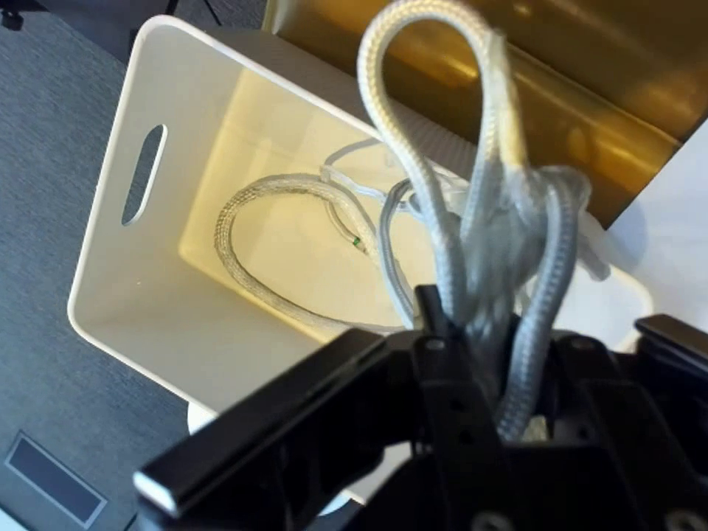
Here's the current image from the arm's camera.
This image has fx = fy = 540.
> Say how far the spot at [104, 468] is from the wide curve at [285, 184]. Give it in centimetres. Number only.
195.6
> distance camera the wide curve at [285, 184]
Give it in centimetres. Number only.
53.8
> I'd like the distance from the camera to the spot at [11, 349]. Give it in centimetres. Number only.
197.0
